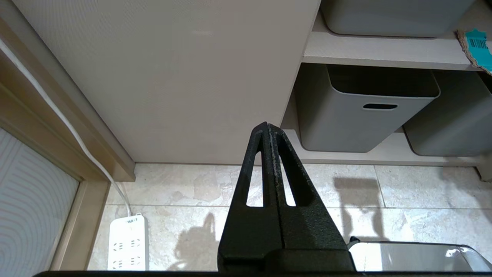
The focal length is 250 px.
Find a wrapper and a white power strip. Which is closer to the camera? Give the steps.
Wrapper: at (478, 48), depth ~ 47.5 cm
White power strip: at (128, 242), depth ~ 67.9 cm
Comparison: 47.5 < 67.9
Closer to the camera: wrapper
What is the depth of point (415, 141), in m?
0.83
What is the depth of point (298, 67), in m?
0.44
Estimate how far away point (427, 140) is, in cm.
77.4
